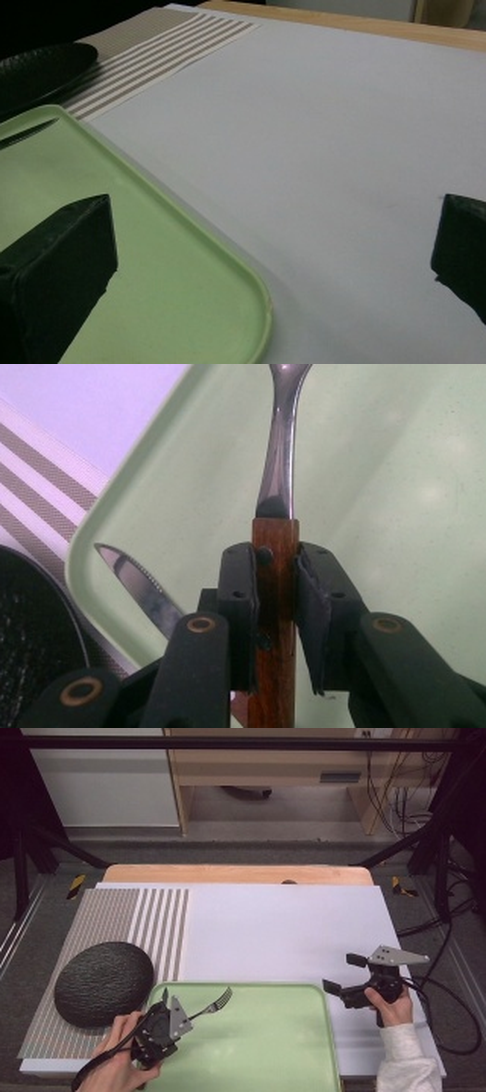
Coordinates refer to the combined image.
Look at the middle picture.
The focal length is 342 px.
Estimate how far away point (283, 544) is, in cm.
9.3
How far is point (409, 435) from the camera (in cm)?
16.4
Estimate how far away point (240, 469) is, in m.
0.186
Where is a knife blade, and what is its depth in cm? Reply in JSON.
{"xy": [137, 587], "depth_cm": 19.0}
